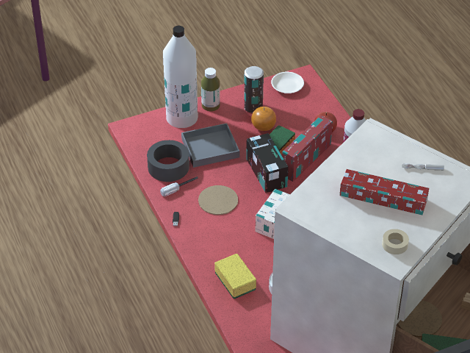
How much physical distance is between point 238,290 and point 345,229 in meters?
0.497

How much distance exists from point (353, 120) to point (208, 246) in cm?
51.2

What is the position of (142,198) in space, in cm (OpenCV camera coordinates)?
(-31.4, 7.6, 409.7)

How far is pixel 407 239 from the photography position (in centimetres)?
245.2

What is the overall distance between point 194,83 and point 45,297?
3.124ft

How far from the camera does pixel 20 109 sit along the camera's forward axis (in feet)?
14.485

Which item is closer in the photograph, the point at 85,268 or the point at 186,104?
the point at 186,104

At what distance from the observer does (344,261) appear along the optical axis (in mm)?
2481

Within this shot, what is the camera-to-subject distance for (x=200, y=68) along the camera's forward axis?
4581mm

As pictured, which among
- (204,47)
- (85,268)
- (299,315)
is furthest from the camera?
(204,47)

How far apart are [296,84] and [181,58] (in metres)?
0.433

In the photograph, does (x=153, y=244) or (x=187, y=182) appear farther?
(x=153, y=244)

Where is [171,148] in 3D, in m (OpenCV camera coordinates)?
(-0.170, -0.076, 3.246)

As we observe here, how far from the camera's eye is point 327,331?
105.03 inches

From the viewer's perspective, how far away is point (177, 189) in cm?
316.9

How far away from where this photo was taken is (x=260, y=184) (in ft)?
10.493

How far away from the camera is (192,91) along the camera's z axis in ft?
10.757
